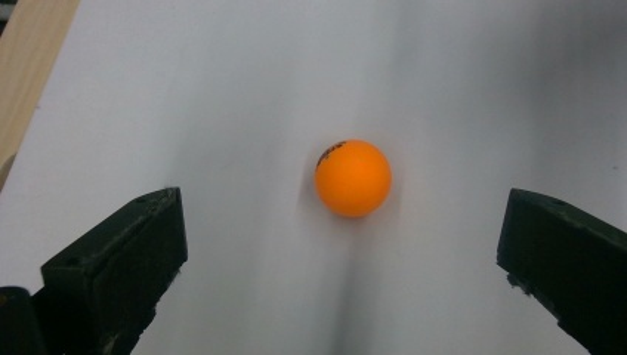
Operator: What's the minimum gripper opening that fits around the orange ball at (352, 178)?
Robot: Roughly 3.8 centimeters.
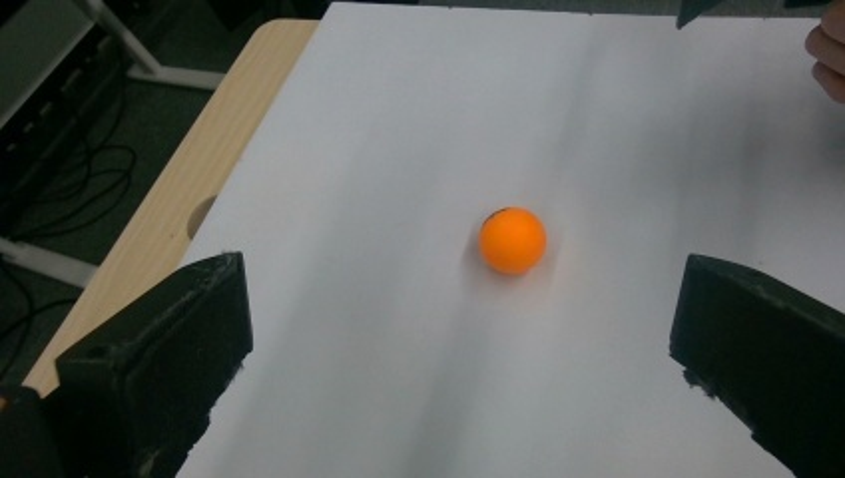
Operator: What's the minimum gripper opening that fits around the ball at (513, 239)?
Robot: Roughly 3.9 centimeters.
